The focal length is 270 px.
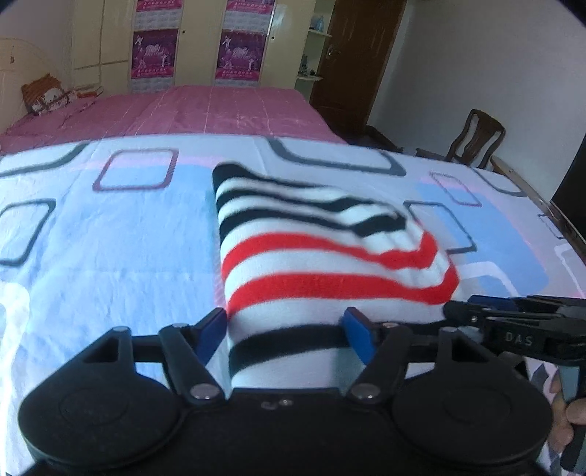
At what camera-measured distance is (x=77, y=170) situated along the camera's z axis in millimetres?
273

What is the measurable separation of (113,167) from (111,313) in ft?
0.73

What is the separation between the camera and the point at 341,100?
106.31 inches

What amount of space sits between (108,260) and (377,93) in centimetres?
337.1

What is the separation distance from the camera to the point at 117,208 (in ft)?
0.79

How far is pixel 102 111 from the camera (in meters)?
1.13

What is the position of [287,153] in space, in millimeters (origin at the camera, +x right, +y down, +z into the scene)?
(3, -142, 390)

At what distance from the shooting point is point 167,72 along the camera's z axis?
5.528ft

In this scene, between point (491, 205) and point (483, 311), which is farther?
point (491, 205)

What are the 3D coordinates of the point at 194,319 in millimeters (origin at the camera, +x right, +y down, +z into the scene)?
(-62, 49, 174)

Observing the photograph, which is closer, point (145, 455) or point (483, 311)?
point (145, 455)

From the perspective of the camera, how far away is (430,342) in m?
0.09

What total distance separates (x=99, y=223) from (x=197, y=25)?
216.3 cm

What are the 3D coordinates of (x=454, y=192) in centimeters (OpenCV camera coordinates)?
(31.9, -10.4, 43.5)

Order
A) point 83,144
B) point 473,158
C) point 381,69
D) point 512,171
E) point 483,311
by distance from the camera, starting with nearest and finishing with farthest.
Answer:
1. point 483,311
2. point 83,144
3. point 512,171
4. point 473,158
5. point 381,69

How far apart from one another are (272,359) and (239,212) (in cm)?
12.3

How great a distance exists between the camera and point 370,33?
2.13m

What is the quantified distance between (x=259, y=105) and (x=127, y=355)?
4.670 ft

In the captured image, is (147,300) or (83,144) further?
(83,144)

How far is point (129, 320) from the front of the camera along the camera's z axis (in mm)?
161

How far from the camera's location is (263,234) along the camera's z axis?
191 mm

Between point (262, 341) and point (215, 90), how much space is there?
1660mm

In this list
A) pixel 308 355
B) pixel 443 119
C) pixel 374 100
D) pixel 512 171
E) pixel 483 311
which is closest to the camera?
pixel 308 355
